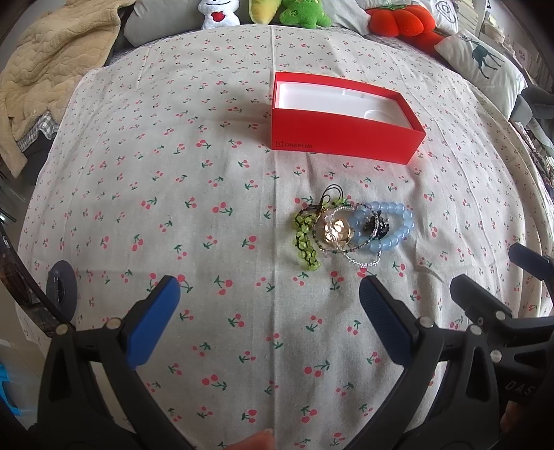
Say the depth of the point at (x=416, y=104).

29.2 centimetres

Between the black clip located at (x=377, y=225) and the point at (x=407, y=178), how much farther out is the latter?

3.1 centimetres

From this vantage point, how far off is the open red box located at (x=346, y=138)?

20.5 centimetres

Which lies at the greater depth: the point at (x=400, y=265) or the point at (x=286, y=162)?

the point at (x=286, y=162)

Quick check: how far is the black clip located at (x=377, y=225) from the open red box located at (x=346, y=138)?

9.7 centimetres

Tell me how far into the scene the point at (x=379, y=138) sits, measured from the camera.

19.7 centimetres

